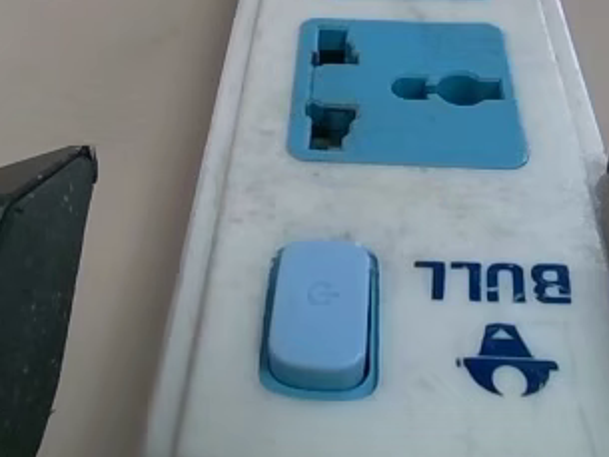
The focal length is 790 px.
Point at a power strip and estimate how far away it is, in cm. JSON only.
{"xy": [416, 374], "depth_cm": 8.1}
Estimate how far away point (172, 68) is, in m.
0.163
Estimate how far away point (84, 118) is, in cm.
15.2
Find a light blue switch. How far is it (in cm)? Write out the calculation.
Pixel: (322, 282)
Edge pixels: (270, 313), (370, 319)
Size in the image = sqrt((370 - 270)^2 + (319 - 313)^2) = 100 px
Actual size: about 1.1 cm
Depth = focal length * actual size / size in the image = 790 * 1.1 / 100 = 8.7 cm
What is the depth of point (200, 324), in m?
0.087
